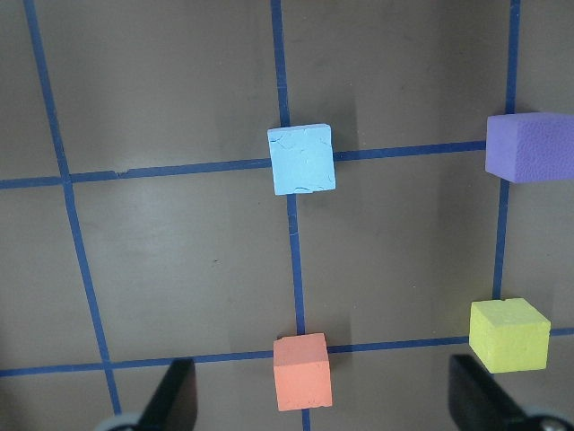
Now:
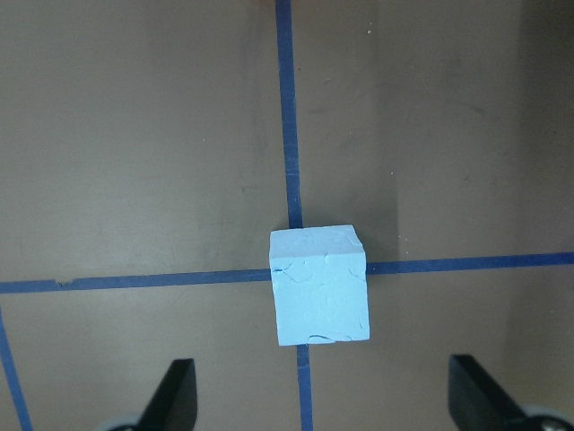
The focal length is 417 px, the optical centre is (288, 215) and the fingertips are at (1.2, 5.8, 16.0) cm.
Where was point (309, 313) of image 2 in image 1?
[295, 171]
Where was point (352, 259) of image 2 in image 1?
[322, 131]
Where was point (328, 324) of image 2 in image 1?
[308, 179]
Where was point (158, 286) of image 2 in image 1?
[188, 173]
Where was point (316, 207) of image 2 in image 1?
[299, 111]
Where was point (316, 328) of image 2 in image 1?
[299, 182]
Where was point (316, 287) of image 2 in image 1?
[298, 152]
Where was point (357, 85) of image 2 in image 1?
[325, 22]
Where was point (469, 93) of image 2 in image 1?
[401, 27]
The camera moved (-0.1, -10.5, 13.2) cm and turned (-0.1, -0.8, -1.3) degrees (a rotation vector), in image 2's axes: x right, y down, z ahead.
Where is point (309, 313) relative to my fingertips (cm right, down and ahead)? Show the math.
In image 1: (295, 171)
Lens distortion: small
With the camera's turn undone = (295, 171) rotated by (0.1, 0.8, 1.3) degrees = (302, 170)
Disparity in y = 170 - 313 = -143 px
Pixels from centre = 170 - 215 = -45 px
Depth = (focal length · move down - pixels from centre · move ahead) / disparity = (417 · (-10.5) - (-45) · 13.2) / (-143) = (-4378.5 - (-594)) / (-143) = -3784.5 / (-143) = 26.5 cm
Right of the camera = (x - centre x) · depth / focal length = (309 - 288) · 26.5 / 417 = 1.3 cm
Down from the camera = (y - centre y) · depth / focal length = (313 - 215) · 26.5 / 417 = 6.2 cm
From the fingertips = (right, down, depth) - fingertips = (1.3, 6.2, 26.5) - (1.2, 5.8, 16.0) = (0.1, 0.4, 10.5) cm
Between the fingers? no
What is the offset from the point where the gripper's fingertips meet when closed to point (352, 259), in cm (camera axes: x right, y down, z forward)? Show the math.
In image 1: (322, 131)
Lens distortion: small
With the camera's turn undone = (322, 131) rotated by (0.1, 0.8, 1.3) degrees = (330, 131)
Disparity in y = 131 - 259 = -128 px
Pixels from centre = 131 - 215 = -84 px
Depth = (focal length · move down - pixels from centre · move ahead) / disparity = (417 · (-10.5) - (-84) · 13.2) / (-128) = (-4378.5 - (-1108.8)) / (-128) = -3269.7 / (-128) = 25.5 cm
Right of the camera = (x - centre x) · depth / focal length = (352 - 288) · 25.5 / 417 = 3.9 cm
Down from the camera = (y - centre y) · depth / focal length = (259 - 215) · 25.5 / 417 = 2.7 cm
From the fingertips = (right, down, depth) - fingertips = (3.9, 2.7, 25.5) - (1.2, 5.8, 16.0) = (2.7, -3.1, 9.5) cm
Between the fingers? no
